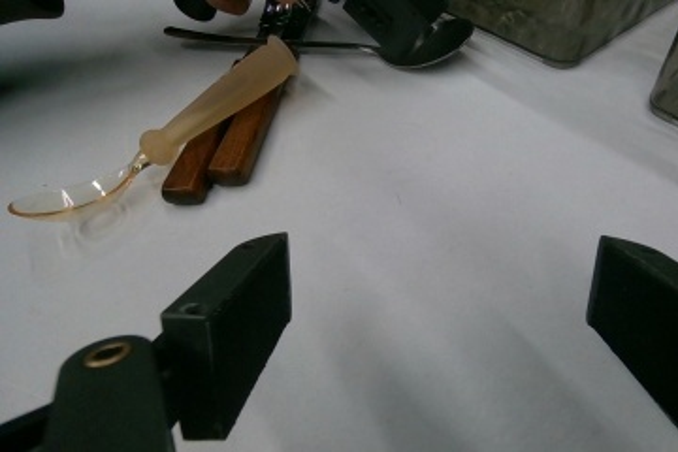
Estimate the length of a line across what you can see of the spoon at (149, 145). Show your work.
Physical size: about 12.3 cm
Endpoints: (36, 218), (293, 54)
Size in the image = sqrt((293 - 36)^2 + (218 - 54)^2) = 305 px
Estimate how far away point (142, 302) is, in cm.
14.6
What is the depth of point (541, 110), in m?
0.184
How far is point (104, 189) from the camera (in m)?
0.182
